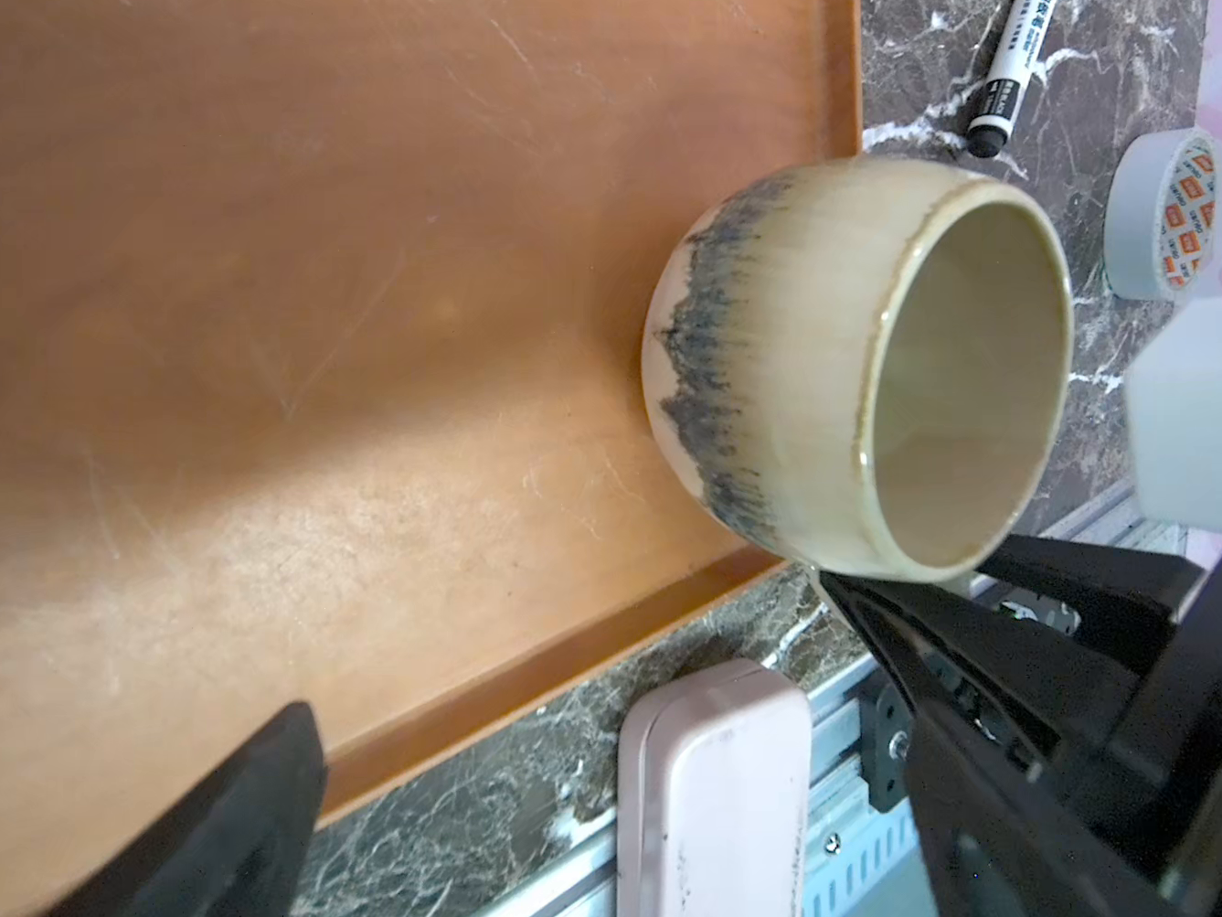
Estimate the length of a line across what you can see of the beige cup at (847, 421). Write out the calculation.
Actual span ≈ 8.8 cm
Endpoints: (828, 570), (882, 157)
Apparent span = sqrt((882 - 828)^2 + (570 - 157)^2) = 417 px
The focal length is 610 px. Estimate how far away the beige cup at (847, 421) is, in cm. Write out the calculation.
Depth = focal length * actual span / apparent span = 610 * 8.8 / 417 = 12.9 cm
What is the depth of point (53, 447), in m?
0.12
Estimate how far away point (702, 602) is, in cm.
21.3
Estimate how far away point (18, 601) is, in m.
0.12
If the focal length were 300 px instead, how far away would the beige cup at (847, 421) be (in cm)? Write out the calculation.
Depth = focal length * actual span / apparent span = 300 * 8.8 / 417 = 6.3 cm
